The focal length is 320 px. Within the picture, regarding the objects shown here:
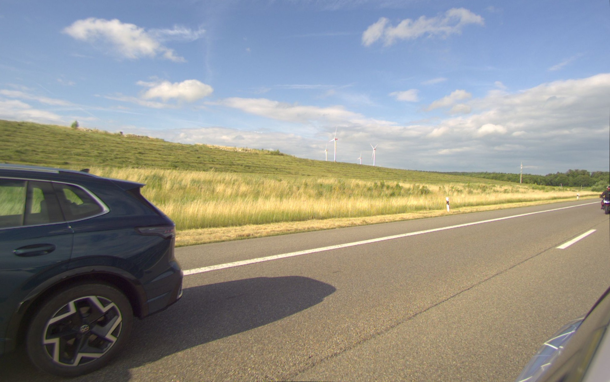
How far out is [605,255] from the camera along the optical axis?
7.02 m

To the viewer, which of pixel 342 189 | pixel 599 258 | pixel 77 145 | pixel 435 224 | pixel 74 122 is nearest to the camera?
pixel 599 258

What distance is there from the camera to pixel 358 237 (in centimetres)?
966

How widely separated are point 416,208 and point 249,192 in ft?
44.3

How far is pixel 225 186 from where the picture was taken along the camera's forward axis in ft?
93.3

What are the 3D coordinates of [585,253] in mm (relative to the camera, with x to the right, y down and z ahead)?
(6538, 1453, 7256)

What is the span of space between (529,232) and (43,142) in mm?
50251

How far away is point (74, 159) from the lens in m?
33.0

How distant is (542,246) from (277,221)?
31.6 ft

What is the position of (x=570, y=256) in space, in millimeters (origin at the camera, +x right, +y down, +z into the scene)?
(5960, 1457, 6962)

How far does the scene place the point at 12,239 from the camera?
2.28 metres

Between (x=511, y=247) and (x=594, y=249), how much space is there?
6.19 feet

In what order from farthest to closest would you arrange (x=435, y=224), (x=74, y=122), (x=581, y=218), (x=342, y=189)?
(x=74, y=122), (x=342, y=189), (x=581, y=218), (x=435, y=224)

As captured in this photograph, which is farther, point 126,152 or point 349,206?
point 126,152

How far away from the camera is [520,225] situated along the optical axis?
12.6 metres

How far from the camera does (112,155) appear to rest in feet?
125

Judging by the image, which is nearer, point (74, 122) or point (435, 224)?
point (435, 224)

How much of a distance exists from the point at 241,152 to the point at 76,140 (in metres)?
33.7

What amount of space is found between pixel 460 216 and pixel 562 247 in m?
9.20

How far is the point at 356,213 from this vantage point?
60.0 ft

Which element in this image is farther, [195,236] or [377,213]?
[377,213]

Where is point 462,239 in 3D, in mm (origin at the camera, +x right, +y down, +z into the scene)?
(4713, 1464, 9224)

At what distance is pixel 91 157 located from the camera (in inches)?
1393
